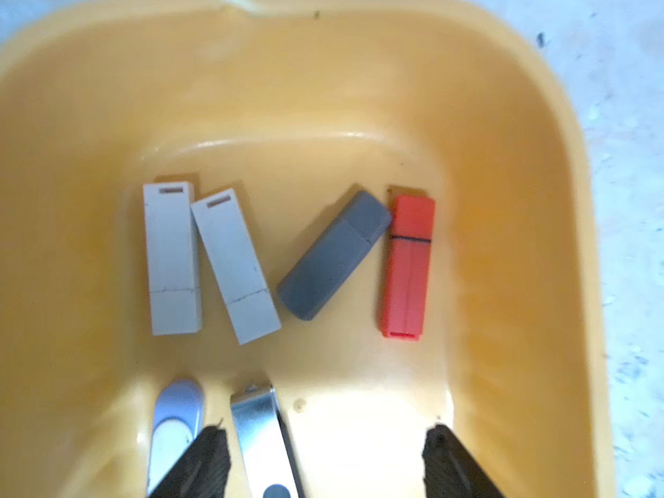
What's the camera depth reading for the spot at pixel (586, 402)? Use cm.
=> 9.2 cm
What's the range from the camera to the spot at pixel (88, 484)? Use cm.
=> 12.8 cm
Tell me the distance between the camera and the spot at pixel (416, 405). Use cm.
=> 15.3 cm
